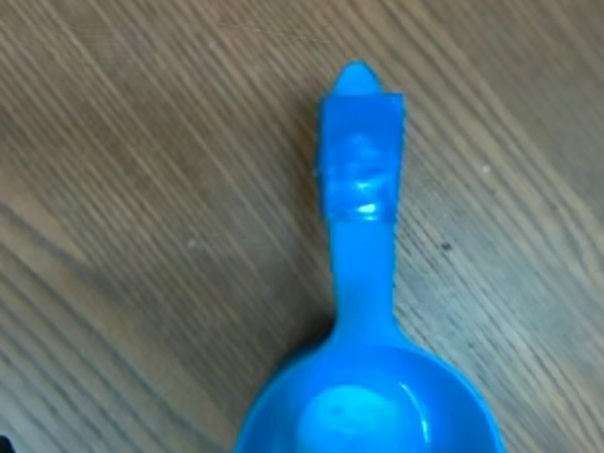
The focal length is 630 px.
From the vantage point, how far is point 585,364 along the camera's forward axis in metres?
0.247

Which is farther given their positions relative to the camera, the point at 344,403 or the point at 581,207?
the point at 581,207

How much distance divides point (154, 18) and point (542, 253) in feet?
0.578

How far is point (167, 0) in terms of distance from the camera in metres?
0.244

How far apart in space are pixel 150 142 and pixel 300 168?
0.057 metres

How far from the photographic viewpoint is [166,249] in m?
0.239

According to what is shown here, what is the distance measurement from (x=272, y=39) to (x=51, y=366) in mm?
148

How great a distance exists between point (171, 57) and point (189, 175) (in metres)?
0.045

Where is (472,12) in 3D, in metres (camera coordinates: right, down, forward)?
(0.068, -0.085, 0.252)

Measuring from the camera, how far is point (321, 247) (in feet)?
0.797

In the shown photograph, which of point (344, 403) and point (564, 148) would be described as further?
point (564, 148)

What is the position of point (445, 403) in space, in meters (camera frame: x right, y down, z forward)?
(0.050, 0.061, 0.215)

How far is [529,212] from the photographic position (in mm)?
249

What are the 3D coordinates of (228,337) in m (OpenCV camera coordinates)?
(-0.028, 0.042, 0.239)

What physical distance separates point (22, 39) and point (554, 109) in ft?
0.678

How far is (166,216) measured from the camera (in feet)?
0.787

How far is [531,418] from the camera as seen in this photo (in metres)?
0.245

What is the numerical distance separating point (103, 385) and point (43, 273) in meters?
0.047

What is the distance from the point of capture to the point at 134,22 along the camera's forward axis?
0.242 metres

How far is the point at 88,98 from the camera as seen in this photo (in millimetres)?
240
